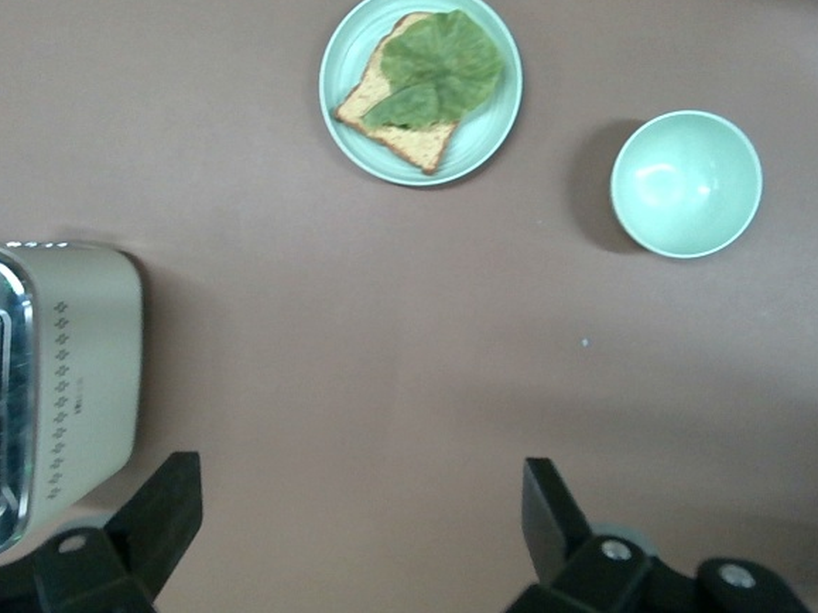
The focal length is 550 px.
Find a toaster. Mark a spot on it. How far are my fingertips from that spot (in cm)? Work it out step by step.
Where the fingertips would meet: at (362, 487), depth: about 16.4 cm
Toaster: at (40, 317), depth: about 42.9 cm
Forward = object depth - fingertip depth = 42.9 - 16.4 = 26.5 cm
Right of the fingertips: about -27.2 cm
Down from the fingertips: about -3.3 cm
Distance = sqrt(forward^2 + right^2 + down^2) = sqrt(26.5^2 + (-27.2)^2 + (-3.3)^2) = 38.1 cm
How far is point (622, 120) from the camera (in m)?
0.56
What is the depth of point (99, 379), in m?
0.51
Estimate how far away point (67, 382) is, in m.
0.46
